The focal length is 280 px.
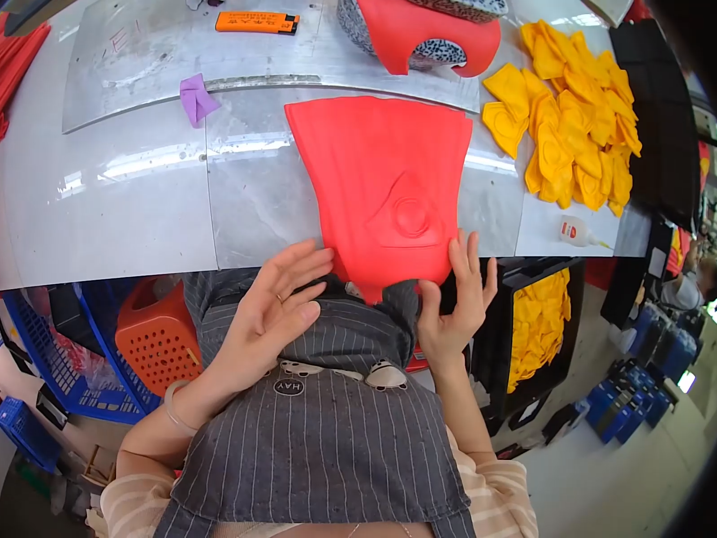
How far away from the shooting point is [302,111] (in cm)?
23.0

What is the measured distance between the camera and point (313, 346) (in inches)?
12.21

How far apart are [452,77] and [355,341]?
0.336 meters

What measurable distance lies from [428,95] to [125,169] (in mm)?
341

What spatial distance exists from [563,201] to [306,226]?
1.314ft

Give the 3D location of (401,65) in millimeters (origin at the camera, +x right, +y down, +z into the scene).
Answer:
(43, -175, 188)

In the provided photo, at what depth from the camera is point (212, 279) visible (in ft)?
1.094

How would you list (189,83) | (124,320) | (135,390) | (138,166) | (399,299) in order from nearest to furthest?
(189,83) → (138,166) → (399,299) → (124,320) → (135,390)

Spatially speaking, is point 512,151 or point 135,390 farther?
point 135,390

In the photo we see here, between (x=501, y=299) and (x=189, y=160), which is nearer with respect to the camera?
(x=189, y=160)

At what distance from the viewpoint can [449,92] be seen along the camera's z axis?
25.0 centimetres

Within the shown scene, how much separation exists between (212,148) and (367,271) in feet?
0.649

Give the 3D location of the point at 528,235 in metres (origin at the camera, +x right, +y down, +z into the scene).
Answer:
(0.265, -0.054, 0.366)

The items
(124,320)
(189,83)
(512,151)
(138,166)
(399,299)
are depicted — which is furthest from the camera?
(124,320)

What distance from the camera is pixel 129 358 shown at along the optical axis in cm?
57.4

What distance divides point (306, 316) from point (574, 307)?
925 mm

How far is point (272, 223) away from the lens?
0.900 feet

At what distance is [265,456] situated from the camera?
0.493 feet

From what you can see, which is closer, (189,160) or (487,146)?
(189,160)

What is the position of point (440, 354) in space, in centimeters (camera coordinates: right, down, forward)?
(9.6, 9.6, 29.7)

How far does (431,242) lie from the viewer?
0.255m

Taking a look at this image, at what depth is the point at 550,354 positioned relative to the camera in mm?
816

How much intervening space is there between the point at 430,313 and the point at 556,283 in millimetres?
665
